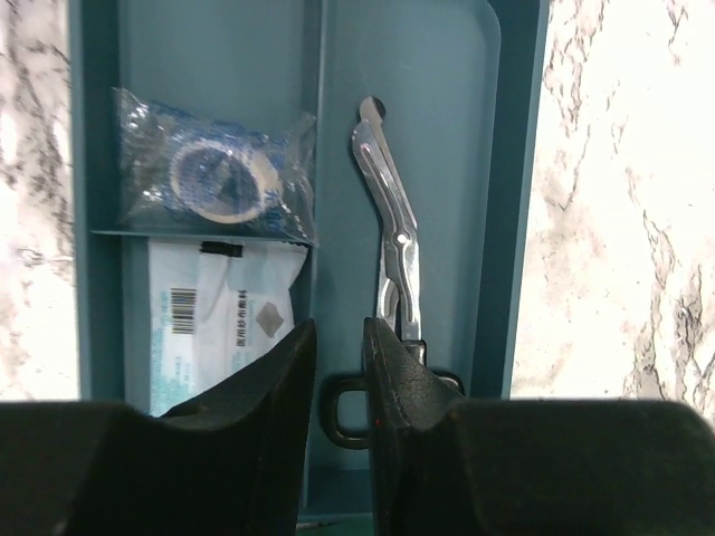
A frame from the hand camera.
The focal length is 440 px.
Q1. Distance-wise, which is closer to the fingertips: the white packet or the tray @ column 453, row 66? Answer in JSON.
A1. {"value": "white packet"}

